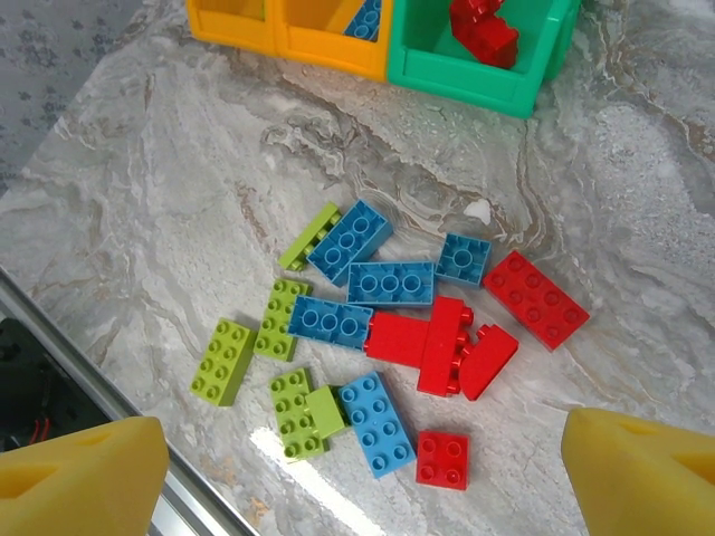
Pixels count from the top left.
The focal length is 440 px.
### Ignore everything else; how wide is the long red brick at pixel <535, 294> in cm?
3.3 centimeters

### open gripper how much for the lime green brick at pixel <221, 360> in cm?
3.6 centimeters

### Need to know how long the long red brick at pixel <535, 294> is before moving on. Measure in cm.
6.4 centimeters

